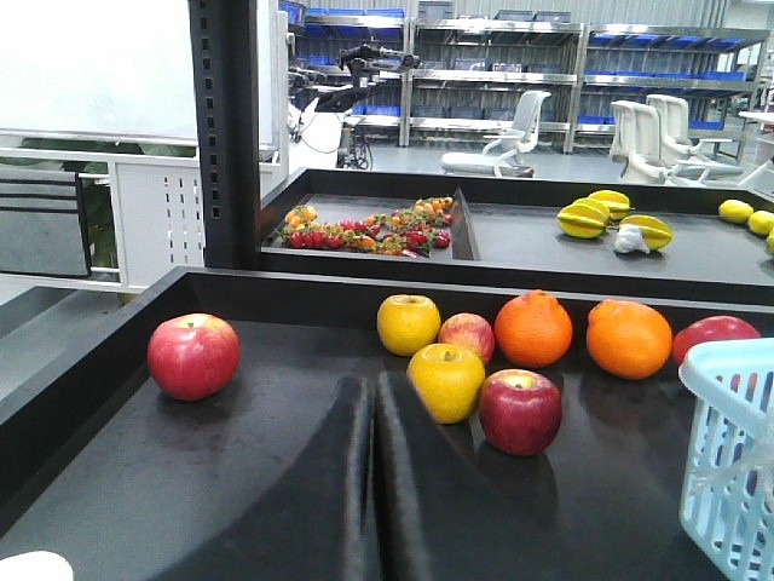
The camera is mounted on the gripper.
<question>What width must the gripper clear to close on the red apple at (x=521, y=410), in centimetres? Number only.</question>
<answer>7.7</answer>
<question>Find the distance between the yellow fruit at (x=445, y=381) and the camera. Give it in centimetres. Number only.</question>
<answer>60.7</answer>
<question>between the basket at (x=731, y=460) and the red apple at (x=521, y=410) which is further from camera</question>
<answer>red apple</answer>
